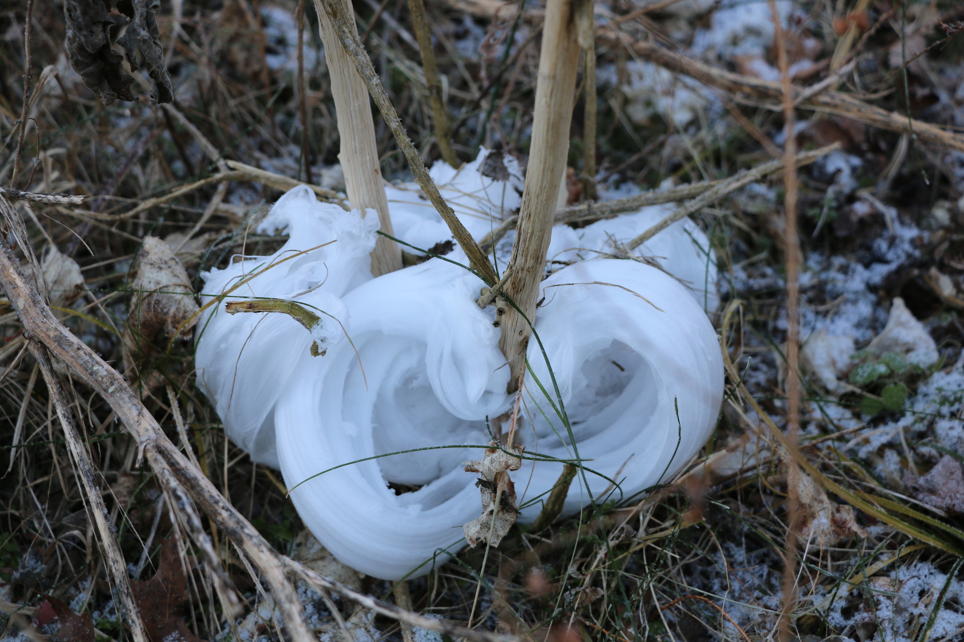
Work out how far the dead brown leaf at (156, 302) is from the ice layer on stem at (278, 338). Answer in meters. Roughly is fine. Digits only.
0.04

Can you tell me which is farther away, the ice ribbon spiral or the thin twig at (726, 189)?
thin twig

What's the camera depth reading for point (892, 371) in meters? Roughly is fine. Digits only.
0.19

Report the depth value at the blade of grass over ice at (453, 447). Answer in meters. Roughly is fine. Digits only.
0.15

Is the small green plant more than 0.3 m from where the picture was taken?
Nope

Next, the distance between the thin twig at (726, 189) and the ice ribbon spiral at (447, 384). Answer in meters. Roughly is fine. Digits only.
0.09

